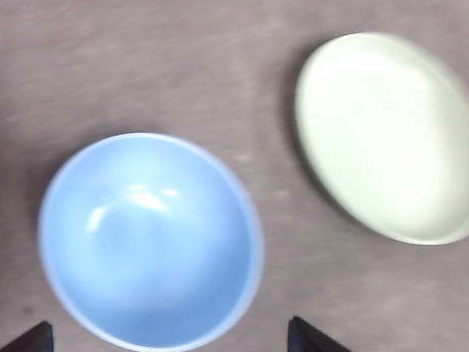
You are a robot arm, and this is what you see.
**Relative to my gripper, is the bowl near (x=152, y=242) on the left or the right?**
Left.

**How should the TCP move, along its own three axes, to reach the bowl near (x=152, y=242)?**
0.6 inches left, 2.1 inches down and 7.4 inches forward.

